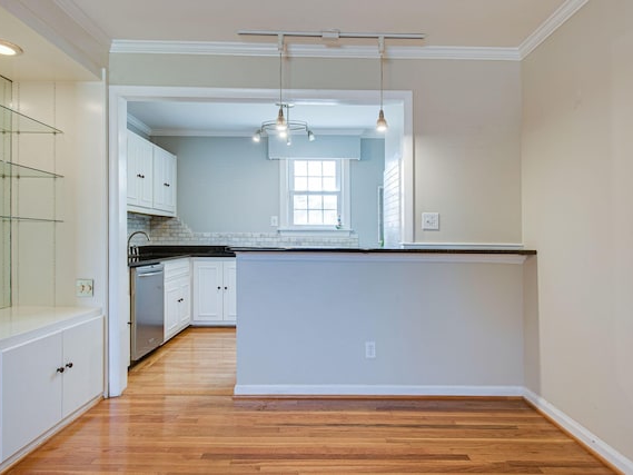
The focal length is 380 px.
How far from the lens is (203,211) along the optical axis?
5.15 meters

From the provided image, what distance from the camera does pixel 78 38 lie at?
7.62 feet

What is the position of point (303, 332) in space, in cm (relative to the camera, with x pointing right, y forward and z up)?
(-9, 255, -64)

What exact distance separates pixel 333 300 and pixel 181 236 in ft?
10.6

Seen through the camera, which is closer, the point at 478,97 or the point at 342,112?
the point at 478,97

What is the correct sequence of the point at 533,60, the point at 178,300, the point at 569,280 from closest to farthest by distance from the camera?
1. the point at 569,280
2. the point at 533,60
3. the point at 178,300

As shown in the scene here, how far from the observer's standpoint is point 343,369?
256cm

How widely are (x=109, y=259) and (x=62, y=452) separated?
3.75 ft

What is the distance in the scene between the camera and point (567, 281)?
7.00 feet

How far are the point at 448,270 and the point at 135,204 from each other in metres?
3.18

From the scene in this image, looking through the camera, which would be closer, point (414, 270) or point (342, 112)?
point (414, 270)

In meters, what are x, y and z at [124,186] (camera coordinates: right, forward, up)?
(-1.36, 2.69, 0.36)

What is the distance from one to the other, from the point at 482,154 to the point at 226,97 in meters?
1.85

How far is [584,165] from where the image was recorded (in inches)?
78.9

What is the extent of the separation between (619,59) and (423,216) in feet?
4.35

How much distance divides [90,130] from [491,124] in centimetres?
276

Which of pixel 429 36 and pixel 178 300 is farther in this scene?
pixel 178 300

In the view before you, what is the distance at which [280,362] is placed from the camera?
256 centimetres

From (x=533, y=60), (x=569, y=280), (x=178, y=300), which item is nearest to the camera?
(x=569, y=280)

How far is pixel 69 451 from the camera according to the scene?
6.50ft

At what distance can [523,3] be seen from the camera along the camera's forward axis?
213 centimetres

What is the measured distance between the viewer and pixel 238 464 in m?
1.84

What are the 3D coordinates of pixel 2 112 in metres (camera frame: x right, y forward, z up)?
(-2.00, 2.44, 0.80)
